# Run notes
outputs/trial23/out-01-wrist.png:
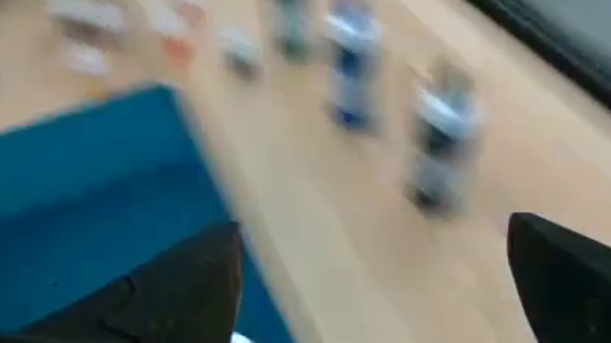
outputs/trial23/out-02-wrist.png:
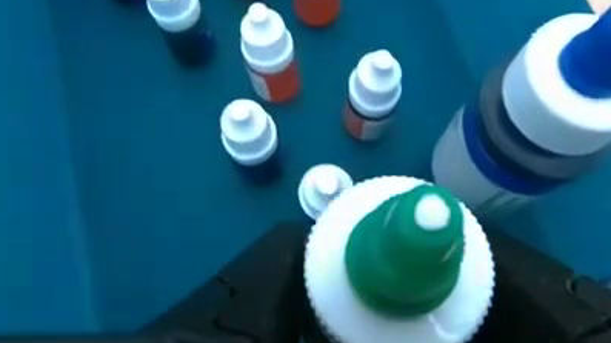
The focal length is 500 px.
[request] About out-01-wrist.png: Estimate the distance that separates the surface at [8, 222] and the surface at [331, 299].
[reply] A straight line from the surface at [8, 222] to the surface at [331, 299] would be 247 mm long.
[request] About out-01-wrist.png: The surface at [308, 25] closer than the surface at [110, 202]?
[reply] no
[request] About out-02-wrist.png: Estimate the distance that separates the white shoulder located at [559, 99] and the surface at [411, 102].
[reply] The 3D distance between the white shoulder located at [559, 99] and the surface at [411, 102] comes to 108 mm.
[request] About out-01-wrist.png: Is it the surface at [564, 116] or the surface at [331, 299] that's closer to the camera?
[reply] Between the surface at [564, 116] and the surface at [331, 299], the lens is nearest to the surface at [331, 299].
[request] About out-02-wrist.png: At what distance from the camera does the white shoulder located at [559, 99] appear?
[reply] Along the camera's viewing axis, the white shoulder located at [559, 99] is 98 mm out.
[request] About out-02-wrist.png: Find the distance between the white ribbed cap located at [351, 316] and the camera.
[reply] The photo places the white ribbed cap located at [351, 316] at a depth of 74 mm.
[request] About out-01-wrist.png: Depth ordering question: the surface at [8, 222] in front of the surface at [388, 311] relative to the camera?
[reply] no
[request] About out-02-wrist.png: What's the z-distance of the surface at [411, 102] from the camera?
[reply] From the lens, the surface at [411, 102] is about 205 mm away.
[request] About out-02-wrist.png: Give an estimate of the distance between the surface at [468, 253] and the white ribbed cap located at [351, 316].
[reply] The actual distance between the surface at [468, 253] and the white ribbed cap located at [351, 316] is close to 21 mm.
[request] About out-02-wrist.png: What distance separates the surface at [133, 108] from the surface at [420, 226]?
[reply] distance from the surface at [133, 108] to the surface at [420, 226] is roughly 175 mm
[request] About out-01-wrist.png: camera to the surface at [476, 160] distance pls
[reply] From the lens, the surface at [476, 160] is about 383 mm away.
